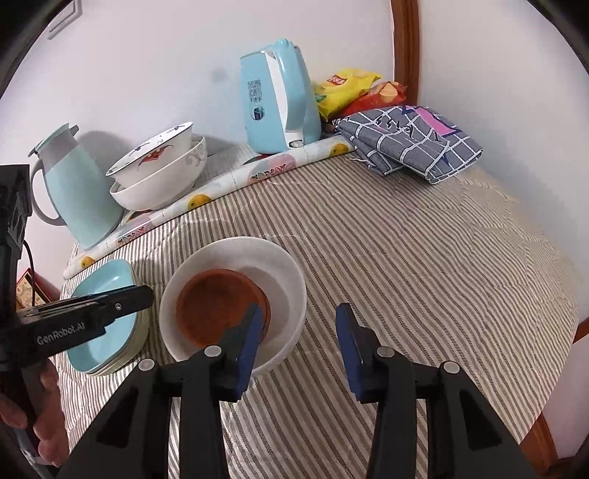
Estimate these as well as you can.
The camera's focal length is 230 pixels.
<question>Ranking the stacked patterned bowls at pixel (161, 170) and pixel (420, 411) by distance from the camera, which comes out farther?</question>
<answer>The stacked patterned bowls at pixel (161, 170).</answer>
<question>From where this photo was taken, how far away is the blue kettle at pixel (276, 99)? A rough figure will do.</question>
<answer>30 centimeters.</answer>
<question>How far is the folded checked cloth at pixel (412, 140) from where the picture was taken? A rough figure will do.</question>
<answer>32 centimeters.</answer>
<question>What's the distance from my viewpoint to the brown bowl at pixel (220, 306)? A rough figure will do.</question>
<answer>18 centimeters.</answer>
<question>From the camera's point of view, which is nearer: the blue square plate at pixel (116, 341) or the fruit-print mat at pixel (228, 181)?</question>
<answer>The blue square plate.</answer>
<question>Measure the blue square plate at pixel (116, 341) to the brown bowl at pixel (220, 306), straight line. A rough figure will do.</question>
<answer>16 centimeters.</answer>
